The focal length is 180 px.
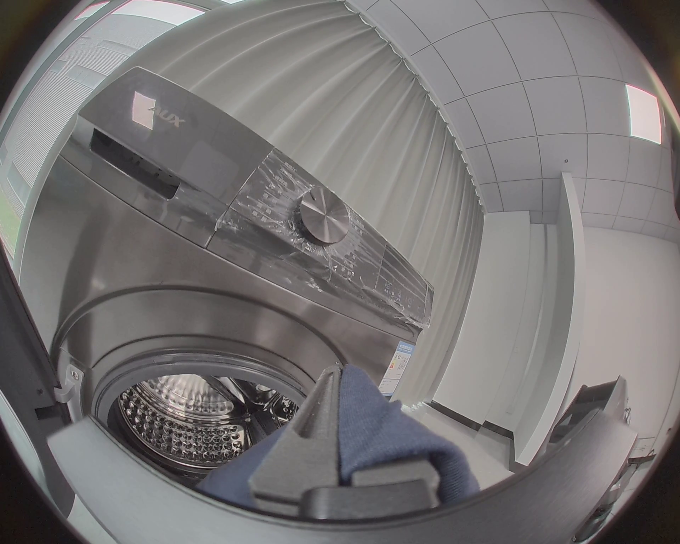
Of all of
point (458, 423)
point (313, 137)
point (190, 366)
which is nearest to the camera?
point (190, 366)

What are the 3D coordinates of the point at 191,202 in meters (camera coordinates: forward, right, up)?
(0.120, -0.120, 0.056)

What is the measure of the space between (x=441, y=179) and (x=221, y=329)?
72.40 inches

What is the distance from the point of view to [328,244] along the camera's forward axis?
19.1cm

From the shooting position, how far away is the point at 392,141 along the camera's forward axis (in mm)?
1008

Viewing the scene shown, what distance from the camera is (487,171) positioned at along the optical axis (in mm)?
1748

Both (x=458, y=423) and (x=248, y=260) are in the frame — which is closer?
(x=248, y=260)

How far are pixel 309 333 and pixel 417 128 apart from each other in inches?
65.74

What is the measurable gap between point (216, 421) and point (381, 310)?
538 mm

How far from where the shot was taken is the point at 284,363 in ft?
0.648

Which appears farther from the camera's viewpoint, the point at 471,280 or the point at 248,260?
the point at 471,280

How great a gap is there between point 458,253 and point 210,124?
207.0cm

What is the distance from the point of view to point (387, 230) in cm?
102.5

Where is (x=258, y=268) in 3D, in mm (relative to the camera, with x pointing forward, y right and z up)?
(161, -75, 2)

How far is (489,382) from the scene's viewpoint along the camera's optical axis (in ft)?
4.972

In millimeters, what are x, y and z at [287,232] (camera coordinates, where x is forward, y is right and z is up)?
(166, -48, 36)

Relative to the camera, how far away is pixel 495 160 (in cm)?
154.6

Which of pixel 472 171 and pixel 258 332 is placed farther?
pixel 472 171

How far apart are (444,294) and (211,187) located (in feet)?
6.059

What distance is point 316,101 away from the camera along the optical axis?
2.215 ft

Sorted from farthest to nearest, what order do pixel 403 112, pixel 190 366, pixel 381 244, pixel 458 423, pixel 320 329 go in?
1. pixel 458 423
2. pixel 403 112
3. pixel 381 244
4. pixel 320 329
5. pixel 190 366

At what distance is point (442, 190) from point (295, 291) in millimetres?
1716

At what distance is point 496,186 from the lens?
185.3 cm
